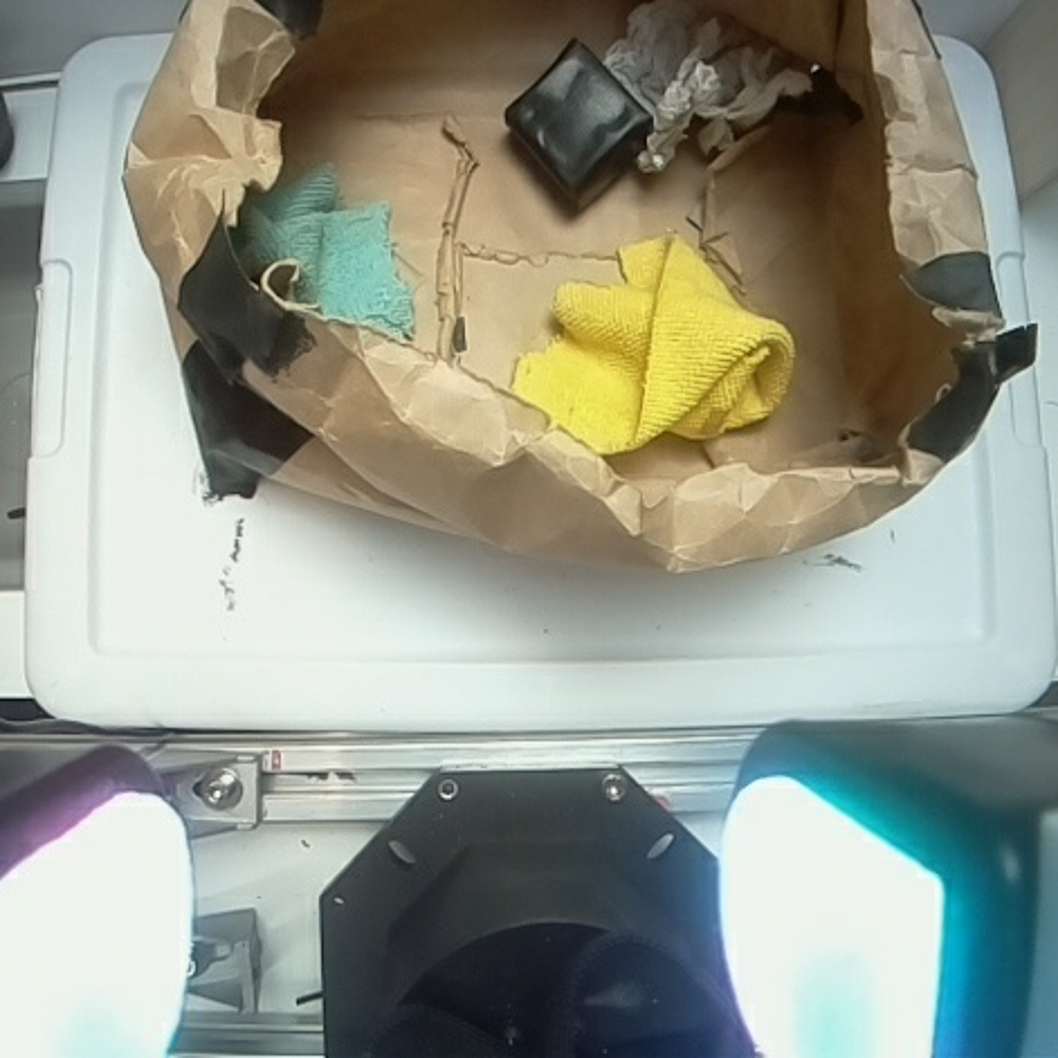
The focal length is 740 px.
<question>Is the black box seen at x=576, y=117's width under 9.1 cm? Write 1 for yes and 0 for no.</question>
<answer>1</answer>
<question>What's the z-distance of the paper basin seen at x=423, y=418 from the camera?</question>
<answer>18.1 cm</answer>
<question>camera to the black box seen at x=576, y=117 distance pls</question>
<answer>27.8 cm</answer>
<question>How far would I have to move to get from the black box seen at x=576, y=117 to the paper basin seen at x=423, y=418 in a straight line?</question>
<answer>17.2 cm</answer>
